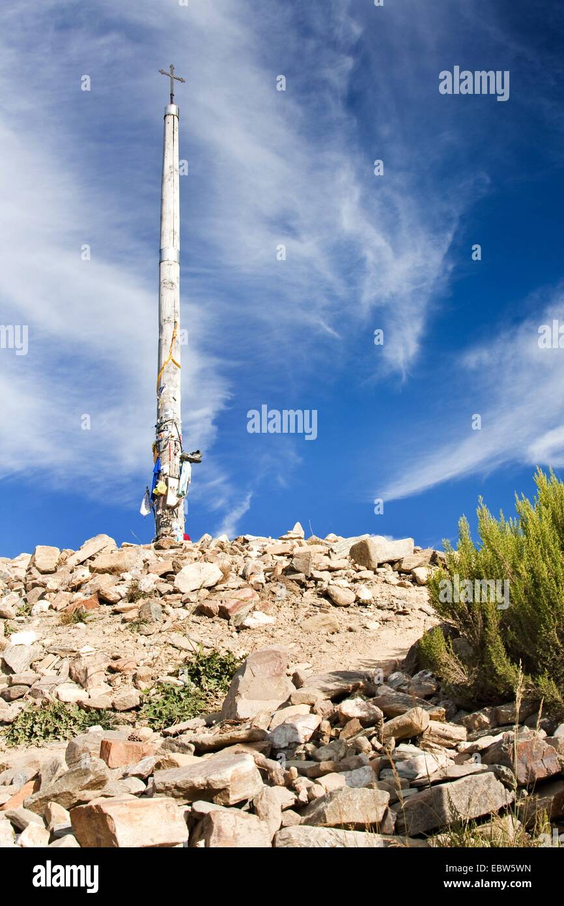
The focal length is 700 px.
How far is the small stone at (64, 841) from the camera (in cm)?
438.3
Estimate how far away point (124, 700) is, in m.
8.35
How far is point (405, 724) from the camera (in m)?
5.87
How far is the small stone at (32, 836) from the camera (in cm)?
471.9
